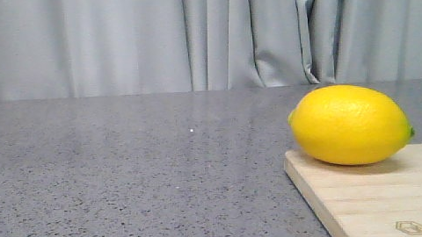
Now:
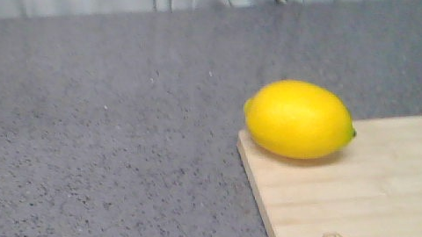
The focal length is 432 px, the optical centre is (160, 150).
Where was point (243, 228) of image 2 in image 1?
[299, 230]
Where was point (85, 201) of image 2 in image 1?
[122, 209]
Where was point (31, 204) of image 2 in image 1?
[65, 211]
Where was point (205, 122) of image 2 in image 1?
[247, 155]
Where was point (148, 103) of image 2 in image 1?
[188, 144]
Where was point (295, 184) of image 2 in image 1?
[354, 186]
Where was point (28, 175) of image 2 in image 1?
[64, 191]
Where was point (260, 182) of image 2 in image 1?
[314, 184]
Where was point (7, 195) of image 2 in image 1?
[41, 205]
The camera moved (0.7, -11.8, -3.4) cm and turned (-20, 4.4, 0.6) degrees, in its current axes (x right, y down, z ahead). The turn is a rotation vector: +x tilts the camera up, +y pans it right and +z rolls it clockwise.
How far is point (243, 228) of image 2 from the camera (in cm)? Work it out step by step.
Match in image 1: (299, 230)
Lens distortion: small
Without the rotation = (299, 230) rotated by (20, -4.4, -0.6) degrees = (263, 76)
Disparity in y = 76 - 228 = -152 px
Pixels from centre = 76 - 150 = -74 px
Depth = (focal length * move down - pixels from centre * move ahead) / disparity = (432 * (-11.8) - (-74) * (-3.4)) / (-152) = (-5097.6 - 251.6) / (-152) = -5349.2 / (-152) = 35.2 cm
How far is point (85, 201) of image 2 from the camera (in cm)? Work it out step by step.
Match in image 1: (122, 209)
Lens distortion: small
Without the rotation = (122, 209) rotated by (20, -4.4, -0.6) degrees = (87, 57)
Disparity in y = 57 - 201 = -144 px
Pixels from centre = 57 - 150 = -93 px
Depth = (focal length * move down - pixels from centre * move ahead) / disparity = (432 * (-11.8) - (-93) * (-3.4)) / (-144) = (-5097.6 - 316.2) / (-144) = -5413.8 / (-144) = 37.6 cm
